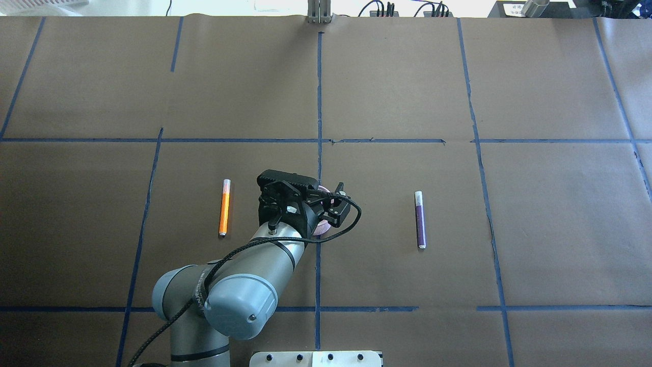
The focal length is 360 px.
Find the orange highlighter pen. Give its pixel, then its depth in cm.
(223, 227), 80.9 cm
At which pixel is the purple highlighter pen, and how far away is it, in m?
(418, 198), 0.841 m
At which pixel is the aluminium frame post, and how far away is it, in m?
(319, 11), 0.992 m
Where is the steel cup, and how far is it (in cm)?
(532, 8), 106.9 cm
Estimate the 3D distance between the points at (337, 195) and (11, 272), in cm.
73.5
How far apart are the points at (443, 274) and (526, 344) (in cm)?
21.0
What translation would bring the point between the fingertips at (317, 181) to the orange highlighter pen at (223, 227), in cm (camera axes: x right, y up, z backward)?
-21.8, -10.3, -13.4
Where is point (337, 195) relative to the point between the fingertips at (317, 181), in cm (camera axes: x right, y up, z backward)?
3.7, -2.4, 5.5
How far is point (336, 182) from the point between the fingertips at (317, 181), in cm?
18.8
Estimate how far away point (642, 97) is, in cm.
94.4
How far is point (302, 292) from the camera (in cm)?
76.5
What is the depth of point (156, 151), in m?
0.886
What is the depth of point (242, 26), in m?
1.023
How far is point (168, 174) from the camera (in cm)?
85.9
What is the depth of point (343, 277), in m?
0.782
